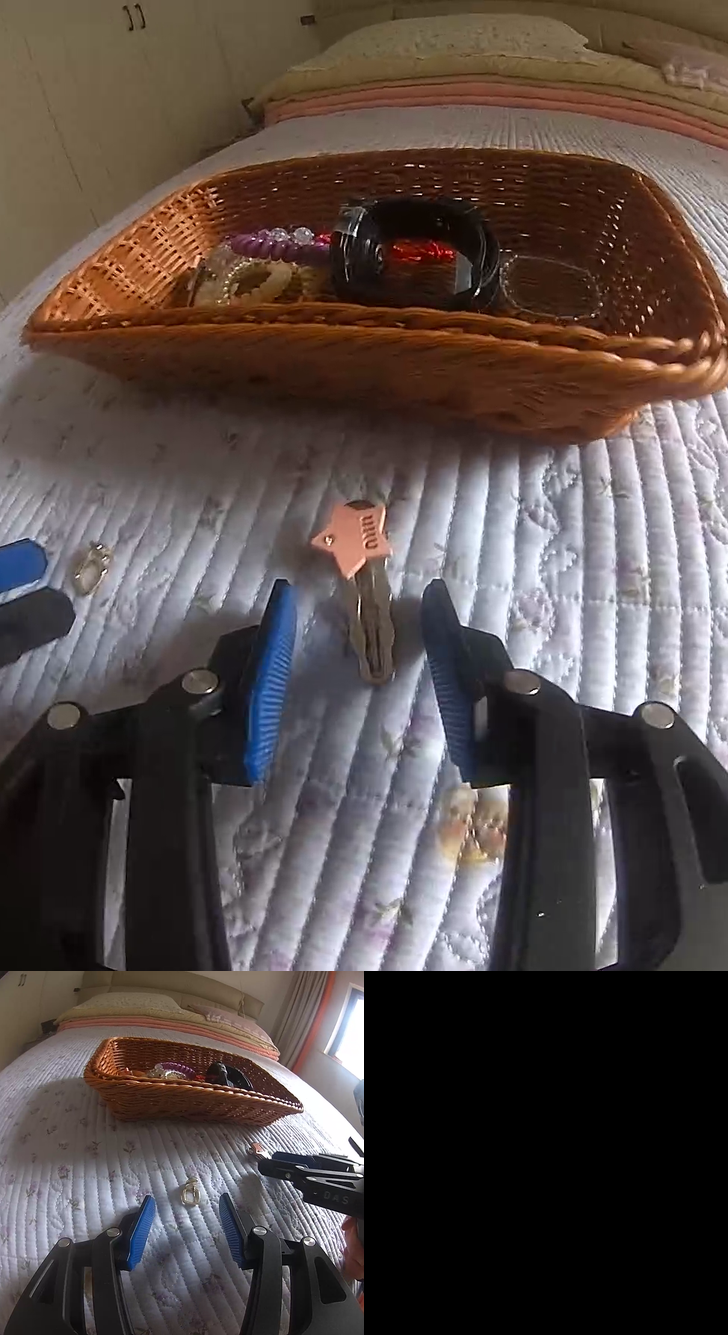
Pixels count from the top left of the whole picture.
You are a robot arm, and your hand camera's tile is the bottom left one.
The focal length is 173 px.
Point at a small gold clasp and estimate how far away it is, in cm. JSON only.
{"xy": [190, 1194], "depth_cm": 13.9}
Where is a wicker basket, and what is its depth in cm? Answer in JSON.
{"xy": [188, 1102], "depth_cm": 16.4}
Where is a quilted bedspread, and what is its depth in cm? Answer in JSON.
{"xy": [48, 1167], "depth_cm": 11.5}
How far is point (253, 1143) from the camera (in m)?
0.202
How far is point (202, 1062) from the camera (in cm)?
28.6
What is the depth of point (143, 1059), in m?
0.251
